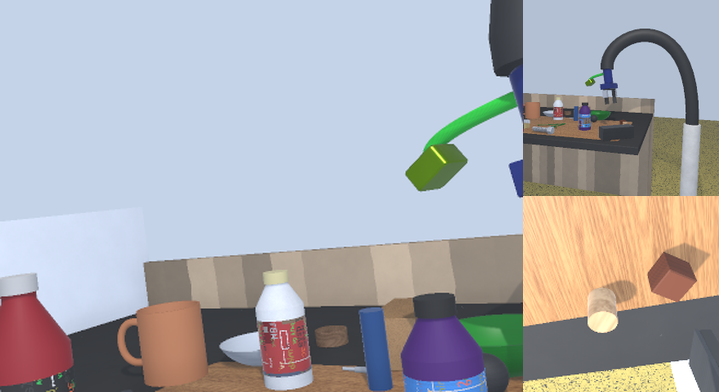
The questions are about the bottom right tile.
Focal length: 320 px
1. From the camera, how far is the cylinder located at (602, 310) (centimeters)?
Its depth is about 26.5 centimeters.
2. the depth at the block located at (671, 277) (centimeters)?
Around 25.1 centimeters.
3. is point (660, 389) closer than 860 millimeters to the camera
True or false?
false
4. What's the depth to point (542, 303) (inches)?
Roughly 11.6 inches from the viewpoint.
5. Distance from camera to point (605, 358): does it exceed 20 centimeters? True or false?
true
